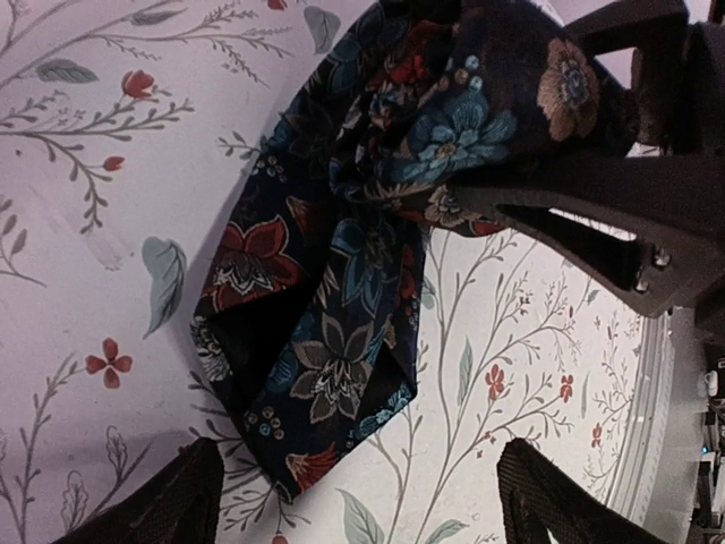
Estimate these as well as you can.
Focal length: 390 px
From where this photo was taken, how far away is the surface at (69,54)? 91 mm.
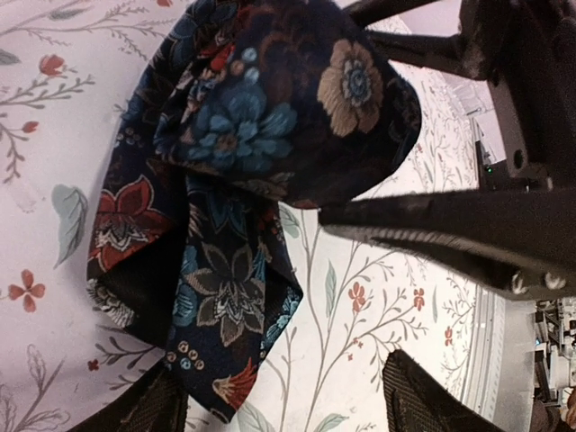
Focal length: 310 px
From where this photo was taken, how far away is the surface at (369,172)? 92 mm.
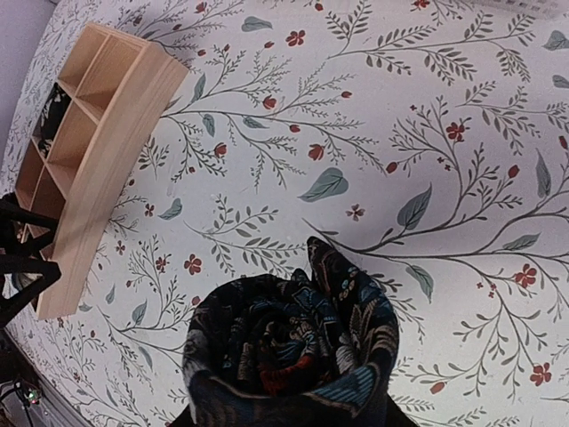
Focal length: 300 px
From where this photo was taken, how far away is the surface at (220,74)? 239 mm.
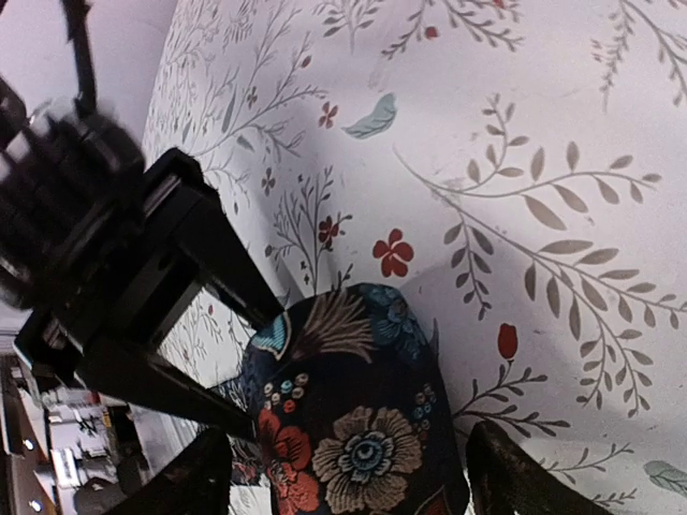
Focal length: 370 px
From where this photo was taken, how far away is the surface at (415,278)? 114 mm.
